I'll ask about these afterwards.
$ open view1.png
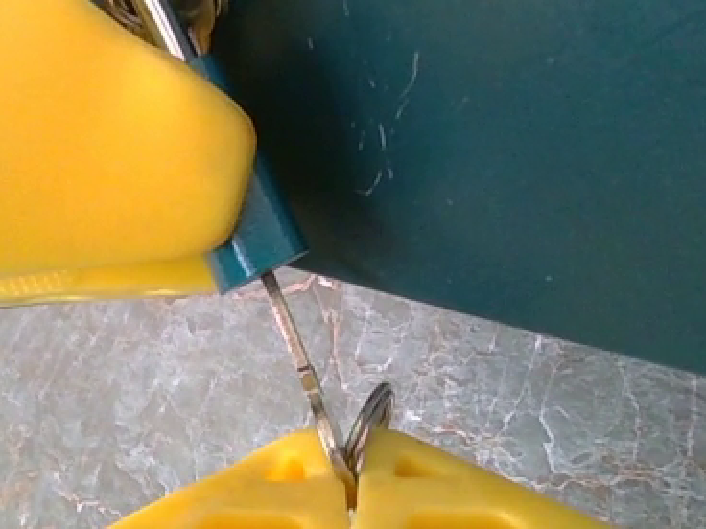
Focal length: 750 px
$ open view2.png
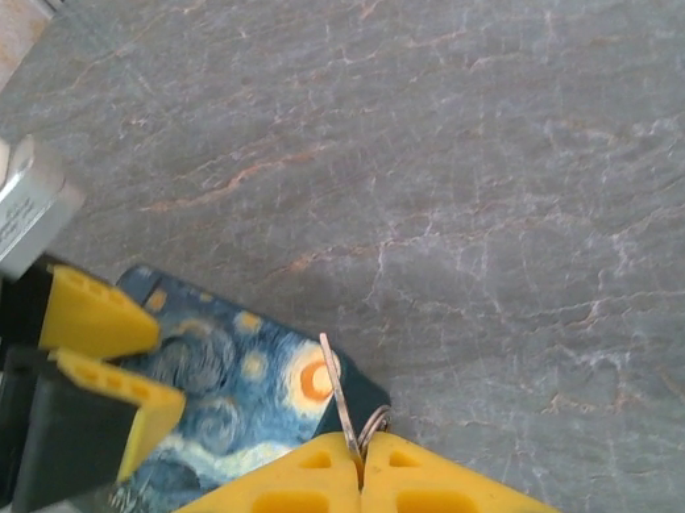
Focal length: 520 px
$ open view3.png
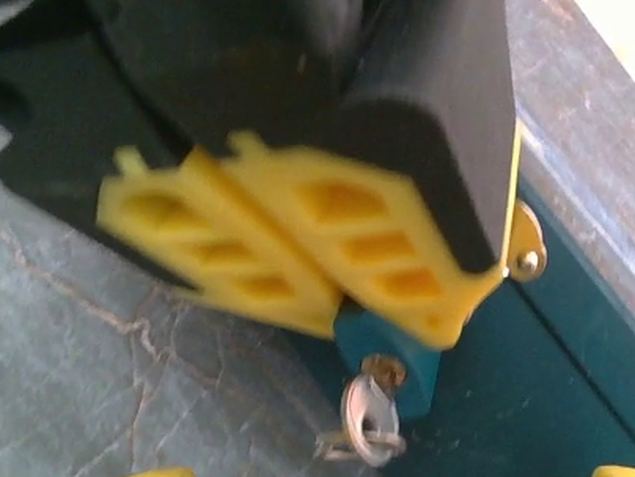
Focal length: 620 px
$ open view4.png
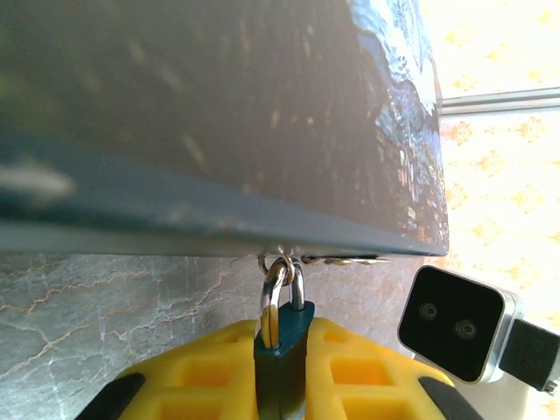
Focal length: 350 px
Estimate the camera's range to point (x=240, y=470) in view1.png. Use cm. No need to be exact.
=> 8 centimeters, roughly.
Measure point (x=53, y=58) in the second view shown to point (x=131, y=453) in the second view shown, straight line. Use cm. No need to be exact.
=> ~64 centimeters
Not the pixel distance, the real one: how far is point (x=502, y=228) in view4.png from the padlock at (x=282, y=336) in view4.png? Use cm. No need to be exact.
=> About 72 centimeters apart.
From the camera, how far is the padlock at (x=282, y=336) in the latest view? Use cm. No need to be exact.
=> Roughly 8 centimeters.
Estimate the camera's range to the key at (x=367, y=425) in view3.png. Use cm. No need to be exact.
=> I'd say 10 centimeters.
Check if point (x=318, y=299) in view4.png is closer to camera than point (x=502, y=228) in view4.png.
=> Yes.
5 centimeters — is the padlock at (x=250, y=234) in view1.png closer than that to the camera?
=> No.
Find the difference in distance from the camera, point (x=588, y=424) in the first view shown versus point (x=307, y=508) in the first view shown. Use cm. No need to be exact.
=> 8 centimeters farther.
